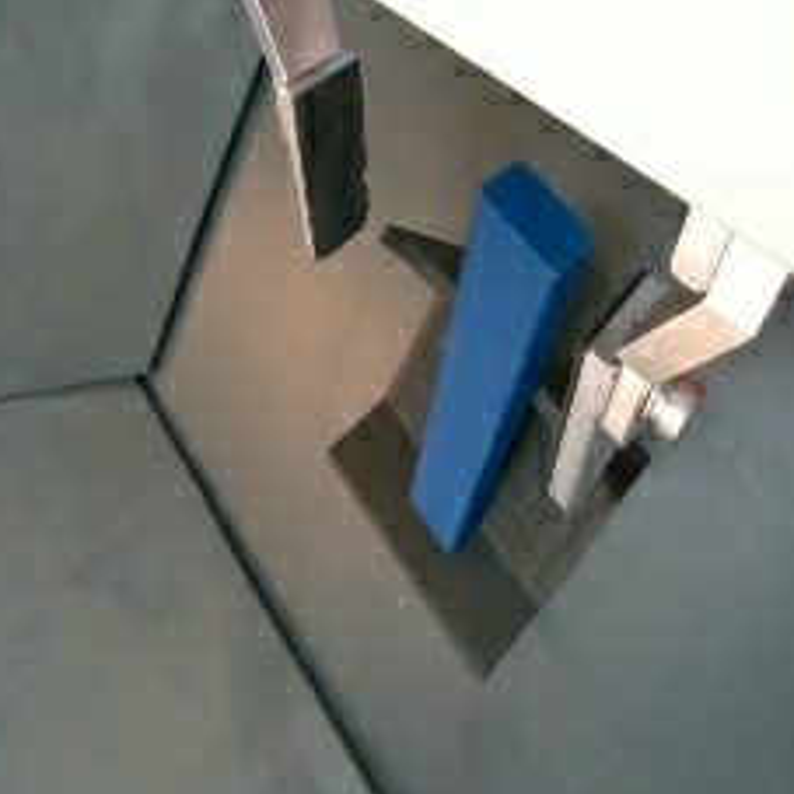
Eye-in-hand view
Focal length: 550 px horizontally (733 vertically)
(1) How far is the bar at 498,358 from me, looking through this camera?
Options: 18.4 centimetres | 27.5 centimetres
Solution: 18.4 centimetres
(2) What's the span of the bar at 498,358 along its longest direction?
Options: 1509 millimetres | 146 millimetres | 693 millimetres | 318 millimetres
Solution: 146 millimetres
